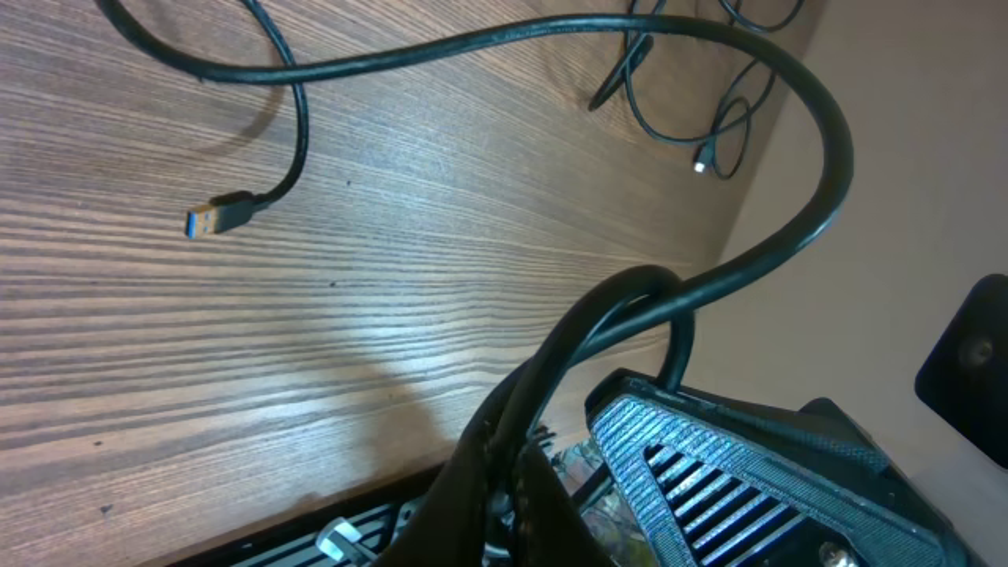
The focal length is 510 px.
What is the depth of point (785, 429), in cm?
13.5
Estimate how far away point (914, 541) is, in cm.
11.2
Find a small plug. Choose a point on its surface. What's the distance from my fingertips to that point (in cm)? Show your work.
Where the fingertips would meet: pixel (500, 465), depth ≈ 9.5 cm
Small plug: pixel (226, 213), depth ≈ 26.1 cm
Ahead = object depth - fingertip depth = 26.1 - 9.5 = 16.6 cm
Right of the fingertips ≈ -14.3 cm
Down from the fingertips ≈ -7.1 cm
Straight-line distance = sqrt(ahead^2 + right^2 + down^2) = sqrt(16.6^2 + (-14.3)^2 + (-7.1)^2) = 23.0 cm
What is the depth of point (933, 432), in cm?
69.9
